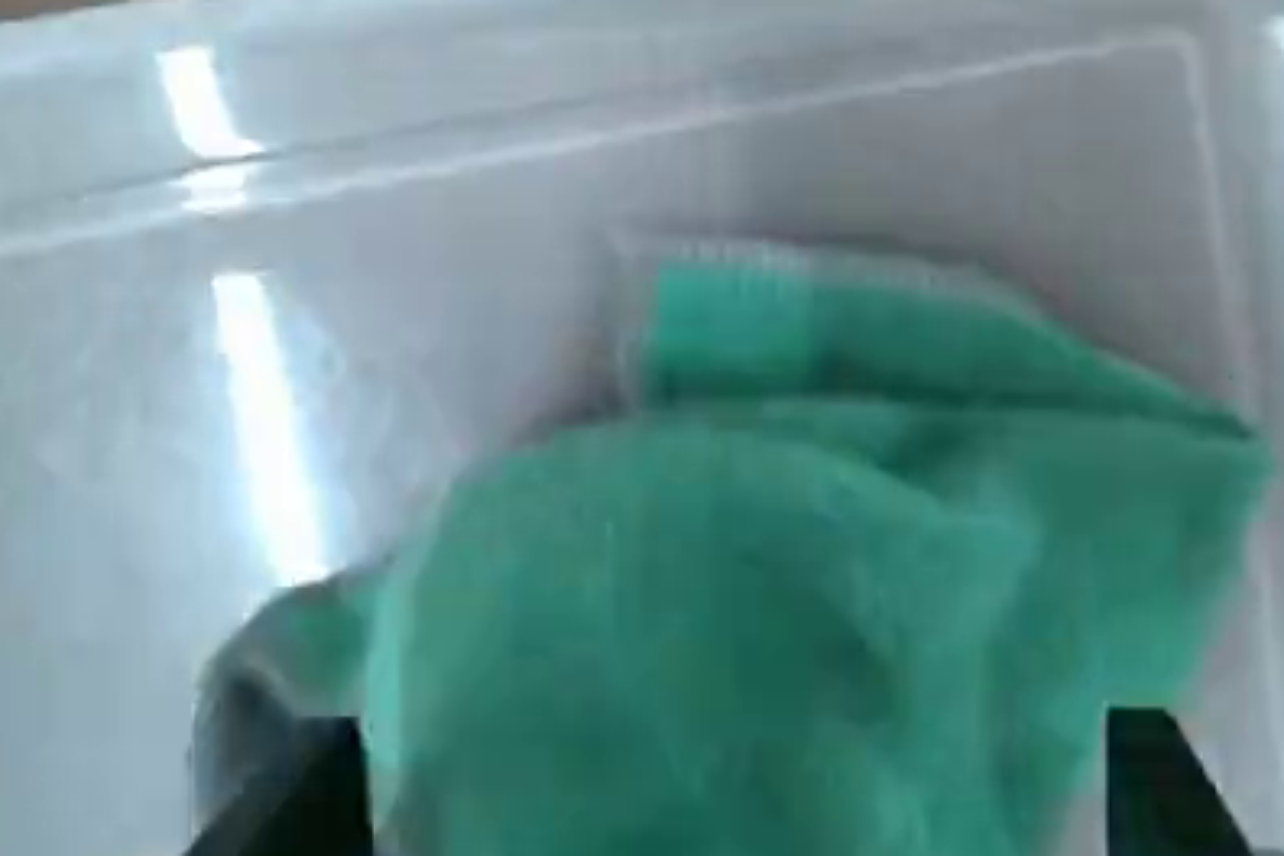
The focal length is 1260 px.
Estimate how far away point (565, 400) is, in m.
0.20
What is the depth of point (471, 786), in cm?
14.9
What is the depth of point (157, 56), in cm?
18.9
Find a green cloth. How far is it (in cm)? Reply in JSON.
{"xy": [731, 682], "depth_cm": 15.6}
